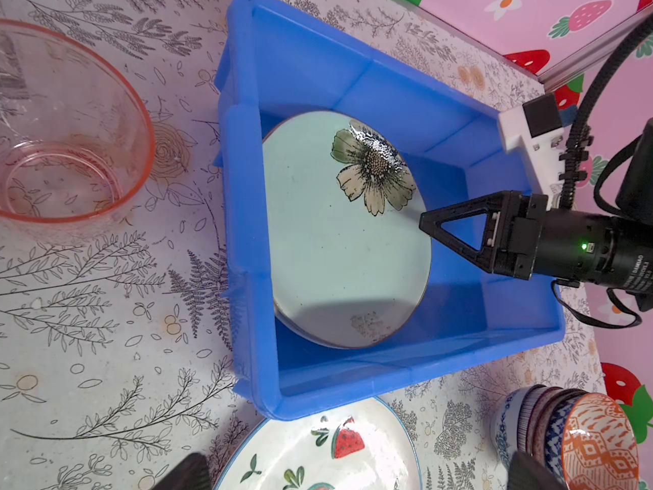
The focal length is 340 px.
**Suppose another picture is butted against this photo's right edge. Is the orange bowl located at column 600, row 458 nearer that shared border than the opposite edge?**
yes

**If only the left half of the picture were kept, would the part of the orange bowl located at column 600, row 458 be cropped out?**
yes

